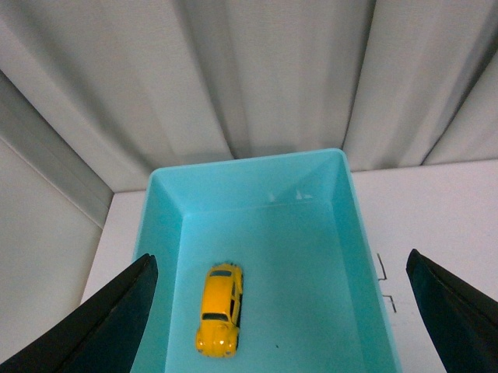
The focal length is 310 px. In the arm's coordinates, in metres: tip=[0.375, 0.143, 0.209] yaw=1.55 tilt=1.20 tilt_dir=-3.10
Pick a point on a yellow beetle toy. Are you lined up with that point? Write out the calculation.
Yellow beetle toy: pixel (219, 310)
Going straight down, the gripper lands: below the image
Error right in the image ≈ -0.074 m
Error up in the image ≈ 0.060 m
Image right, in the arm's axes = (cos(yaw), sin(yaw)) = (cos(1.55), sin(1.55)) = (0.021, 1.000)
Image up, in the arm's axes = (-sin(yaw), cos(yaw)) = (-1.000, 0.021)
Move = error right × image right + error up × image up = -0.074 × (0.021, 1.000) + 0.060 × (-1.000, 0.021) = (-0.062, -0.073) m
Target = tip + move = (0.375, 0.143) + (-0.062, -0.073) = (0.313, 0.070) m
Length of the move = √((-0.062)² + (-0.073)²) = 0.096 m
Lined up (within 0.02 m)? 0.096 ≥ 0.02, so no
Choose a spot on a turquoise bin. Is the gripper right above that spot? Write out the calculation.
Turquoise bin: pixel (349, 202)
Going straight down, the gripper lands: below the image
Error right in the image ≈ 0.076 m
Error up in the image ≈ 0.159 m
Image right, in the arm's axes = (cos(yaw), sin(yaw)) = (cos(1.55), sin(1.55)) = (0.021, 1.000)
Image up, in the arm's axes = (-sin(yaw), cos(yaw)) = (-1.000, 0.021)
Move = error right × image right + error up × image up = 0.076 × (0.021, 1.000) + 0.159 × (-1.000, 0.021) = (-0.157, 0.079) m
Target = tip + move = (0.375, 0.143) + (-0.157, 0.079) = (0.218, 0.222) m
Length of the move = √((-0.157)² + 0.079²) = 0.176 m
Lined up (within 0.02 m)? 0.176 ≥ 0.02, so no
